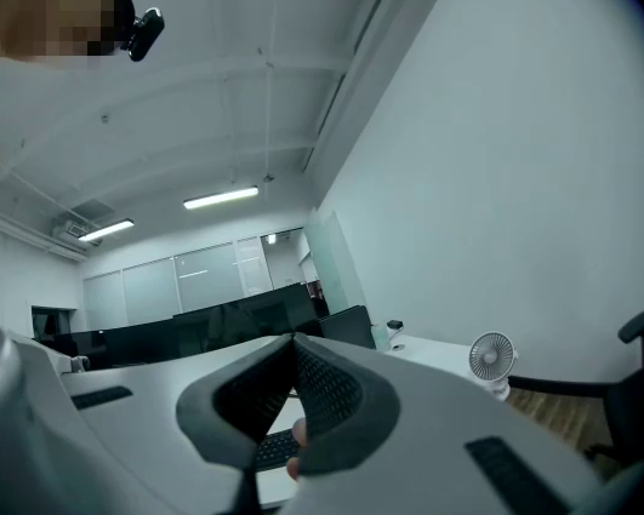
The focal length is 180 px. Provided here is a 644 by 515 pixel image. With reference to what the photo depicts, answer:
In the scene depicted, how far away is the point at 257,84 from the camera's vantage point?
62.72 inches

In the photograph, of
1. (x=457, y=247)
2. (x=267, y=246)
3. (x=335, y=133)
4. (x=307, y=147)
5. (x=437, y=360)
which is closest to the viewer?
(x=437, y=360)

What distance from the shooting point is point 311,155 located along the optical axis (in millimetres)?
3367

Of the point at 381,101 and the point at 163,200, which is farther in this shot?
the point at 163,200

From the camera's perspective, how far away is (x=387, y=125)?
1.40m

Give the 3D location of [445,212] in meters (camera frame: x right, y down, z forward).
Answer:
(0.899, -0.306, 1.198)

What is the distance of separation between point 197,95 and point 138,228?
283.4cm

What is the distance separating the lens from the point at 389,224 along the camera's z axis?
179.5cm

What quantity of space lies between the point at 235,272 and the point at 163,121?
2.63 metres

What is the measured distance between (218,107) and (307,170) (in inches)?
92.43

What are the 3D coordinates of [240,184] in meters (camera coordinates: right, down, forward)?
(-1.597, -1.455, 3.229)

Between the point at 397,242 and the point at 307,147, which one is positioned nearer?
the point at 397,242

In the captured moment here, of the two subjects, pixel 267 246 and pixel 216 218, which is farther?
pixel 267 246

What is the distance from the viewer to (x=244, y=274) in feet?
10.14

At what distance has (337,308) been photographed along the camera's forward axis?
9.985 feet

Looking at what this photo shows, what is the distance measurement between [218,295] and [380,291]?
2.60 m

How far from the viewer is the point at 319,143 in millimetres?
2949

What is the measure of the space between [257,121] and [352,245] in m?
2.34

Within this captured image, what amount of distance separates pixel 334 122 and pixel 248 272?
291.4cm

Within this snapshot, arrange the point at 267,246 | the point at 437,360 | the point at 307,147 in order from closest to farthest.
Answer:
the point at 437,360 → the point at 307,147 → the point at 267,246

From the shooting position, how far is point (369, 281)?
239.2cm

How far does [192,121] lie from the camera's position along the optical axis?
66.80 inches

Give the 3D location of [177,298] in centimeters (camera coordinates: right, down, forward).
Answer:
(-252.5, 78.4, 261.9)
